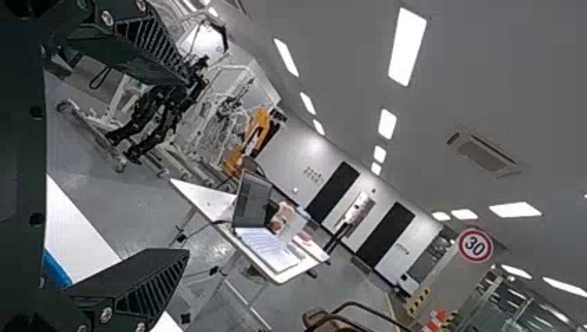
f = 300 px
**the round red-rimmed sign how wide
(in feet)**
1.5 feet

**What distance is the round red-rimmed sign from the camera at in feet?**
13.9 feet

